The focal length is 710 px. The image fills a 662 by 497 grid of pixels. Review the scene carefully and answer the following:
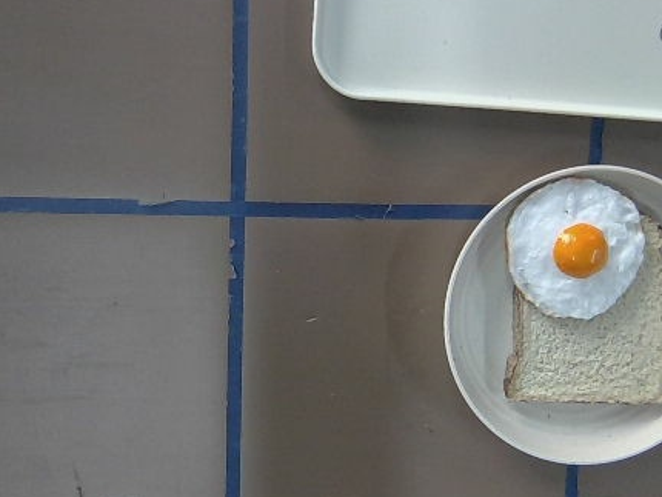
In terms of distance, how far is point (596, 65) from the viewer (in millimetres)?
484

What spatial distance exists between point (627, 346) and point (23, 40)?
17.27 inches

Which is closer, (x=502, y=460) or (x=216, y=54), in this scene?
(x=216, y=54)

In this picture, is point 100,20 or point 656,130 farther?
point 656,130

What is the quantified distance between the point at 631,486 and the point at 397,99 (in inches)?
12.65

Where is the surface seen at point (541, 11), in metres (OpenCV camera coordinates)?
(0.137, -0.155, 0.477)

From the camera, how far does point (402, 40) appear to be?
46.7cm

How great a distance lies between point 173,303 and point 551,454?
0.271 m

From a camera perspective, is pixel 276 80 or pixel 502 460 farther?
pixel 502 460

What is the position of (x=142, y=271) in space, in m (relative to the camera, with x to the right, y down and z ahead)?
(-0.124, 0.015, 0.463)

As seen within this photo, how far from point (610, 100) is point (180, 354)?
1.092ft

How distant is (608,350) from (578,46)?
0.202 meters

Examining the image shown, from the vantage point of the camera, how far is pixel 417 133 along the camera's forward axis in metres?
0.475

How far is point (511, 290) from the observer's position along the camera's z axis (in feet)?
1.587

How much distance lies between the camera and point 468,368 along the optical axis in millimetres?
474

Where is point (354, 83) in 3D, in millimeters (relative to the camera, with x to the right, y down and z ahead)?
(15, -107, 465)

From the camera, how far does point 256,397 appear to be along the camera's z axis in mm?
478

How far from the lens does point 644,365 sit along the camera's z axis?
487 mm

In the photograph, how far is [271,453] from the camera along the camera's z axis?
19.03 inches

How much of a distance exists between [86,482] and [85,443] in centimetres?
2.7

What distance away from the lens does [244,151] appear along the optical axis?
46.4 centimetres
